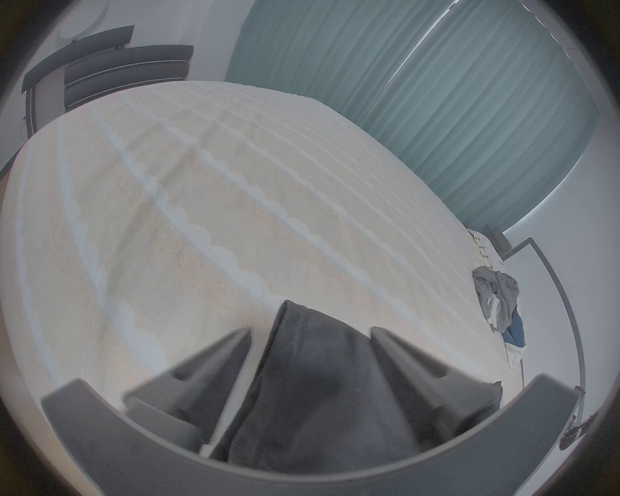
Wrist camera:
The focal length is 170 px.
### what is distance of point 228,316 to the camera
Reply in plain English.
The camera is separated from point 228,316 by 9.7 centimetres.

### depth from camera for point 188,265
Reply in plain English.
The depth of point 188,265 is 10.1 centimetres.

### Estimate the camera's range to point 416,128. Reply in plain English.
The depth at point 416,128 is 102.9 centimetres.

